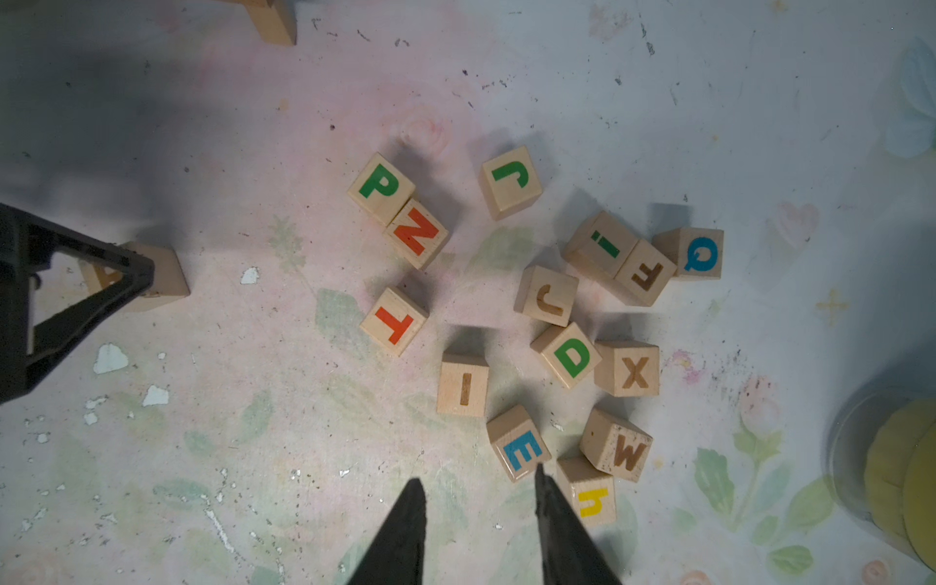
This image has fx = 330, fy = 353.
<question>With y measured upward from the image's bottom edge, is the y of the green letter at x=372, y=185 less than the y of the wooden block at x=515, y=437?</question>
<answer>No.</answer>
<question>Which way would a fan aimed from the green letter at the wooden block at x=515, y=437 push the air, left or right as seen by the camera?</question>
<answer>Right.</answer>
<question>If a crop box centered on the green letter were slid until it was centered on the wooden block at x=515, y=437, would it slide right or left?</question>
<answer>Right.</answer>
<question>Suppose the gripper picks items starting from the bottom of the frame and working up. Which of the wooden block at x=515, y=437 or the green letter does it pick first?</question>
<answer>The wooden block.</answer>
